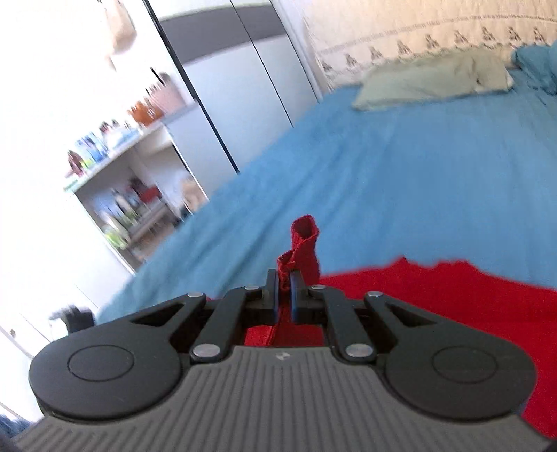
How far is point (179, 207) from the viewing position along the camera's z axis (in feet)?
3.717

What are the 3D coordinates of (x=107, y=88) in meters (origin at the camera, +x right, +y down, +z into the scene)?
(-0.823, -0.634, 0.863)

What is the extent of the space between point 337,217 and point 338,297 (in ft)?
1.367

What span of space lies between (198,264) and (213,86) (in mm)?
857

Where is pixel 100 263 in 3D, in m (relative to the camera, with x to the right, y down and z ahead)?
(-0.938, 0.191, 1.062)

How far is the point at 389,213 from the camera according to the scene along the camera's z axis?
441mm

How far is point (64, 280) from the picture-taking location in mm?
919

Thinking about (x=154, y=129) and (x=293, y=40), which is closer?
(x=154, y=129)

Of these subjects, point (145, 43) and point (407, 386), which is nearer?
point (407, 386)

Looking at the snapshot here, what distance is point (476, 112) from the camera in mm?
602

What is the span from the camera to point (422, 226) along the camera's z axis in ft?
1.248

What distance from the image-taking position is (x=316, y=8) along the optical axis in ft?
3.497

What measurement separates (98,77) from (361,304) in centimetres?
135.6

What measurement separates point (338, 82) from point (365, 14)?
43.6cm

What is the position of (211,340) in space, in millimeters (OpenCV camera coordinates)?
(-20, 31, 63)

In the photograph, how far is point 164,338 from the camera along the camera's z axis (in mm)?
60

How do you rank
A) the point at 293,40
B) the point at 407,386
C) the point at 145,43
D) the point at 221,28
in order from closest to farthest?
the point at 407,386 → the point at 145,43 → the point at 221,28 → the point at 293,40

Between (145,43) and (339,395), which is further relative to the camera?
(145,43)

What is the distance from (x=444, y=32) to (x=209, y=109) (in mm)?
1146

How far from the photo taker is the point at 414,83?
0.781 metres

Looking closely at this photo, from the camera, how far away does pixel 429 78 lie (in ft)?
2.436

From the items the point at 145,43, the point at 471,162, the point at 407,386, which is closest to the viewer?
the point at 407,386

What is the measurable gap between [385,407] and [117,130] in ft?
4.229
